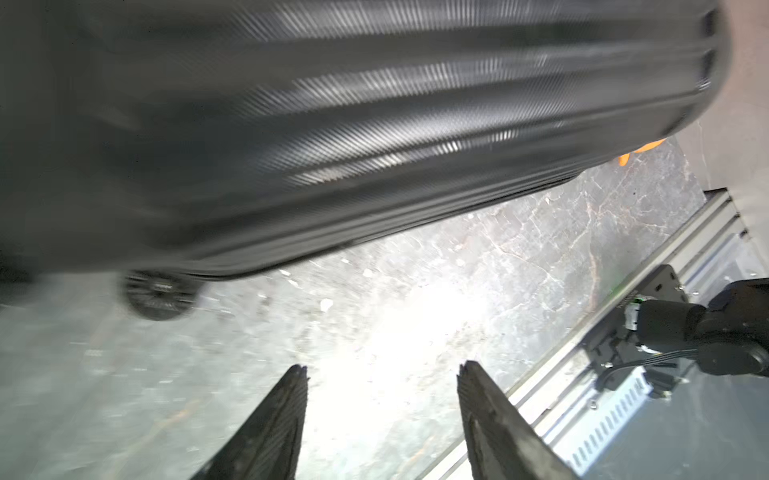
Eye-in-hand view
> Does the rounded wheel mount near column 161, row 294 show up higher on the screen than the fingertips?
Yes.
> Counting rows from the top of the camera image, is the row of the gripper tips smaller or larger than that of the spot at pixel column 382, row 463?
The row number is smaller for the gripper tips.
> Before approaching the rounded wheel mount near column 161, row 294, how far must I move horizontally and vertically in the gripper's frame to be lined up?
Shift 0.200 m to the left and 0.068 m down.
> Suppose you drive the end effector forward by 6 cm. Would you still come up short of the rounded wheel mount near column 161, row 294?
yes
